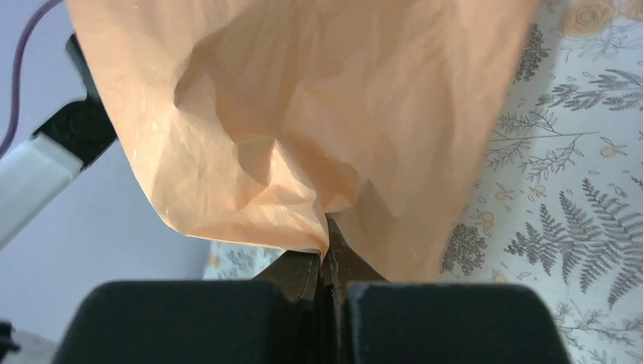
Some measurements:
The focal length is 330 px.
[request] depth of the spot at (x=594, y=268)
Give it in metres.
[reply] 0.258
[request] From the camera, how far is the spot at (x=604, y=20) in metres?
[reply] 0.281
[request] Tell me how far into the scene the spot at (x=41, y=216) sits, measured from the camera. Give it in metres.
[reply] 0.564
